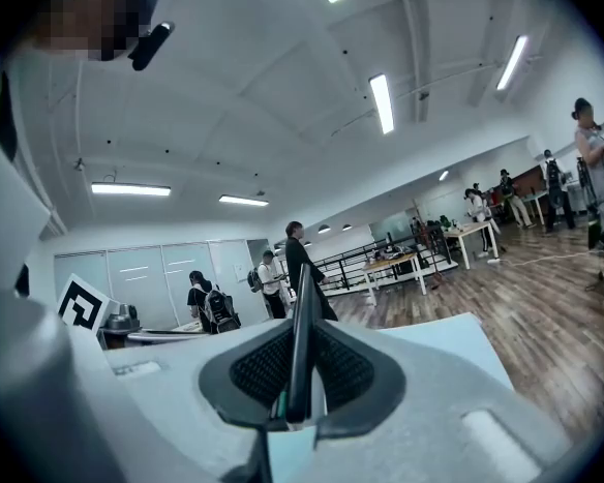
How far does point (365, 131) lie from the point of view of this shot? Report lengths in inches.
118.6 inches
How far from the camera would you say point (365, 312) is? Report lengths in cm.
245.9 centimetres
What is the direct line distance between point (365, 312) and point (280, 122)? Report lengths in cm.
370.8 centimetres
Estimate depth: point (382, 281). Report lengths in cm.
351.2 centimetres
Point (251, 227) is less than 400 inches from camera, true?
yes
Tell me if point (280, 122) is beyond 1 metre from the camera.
yes
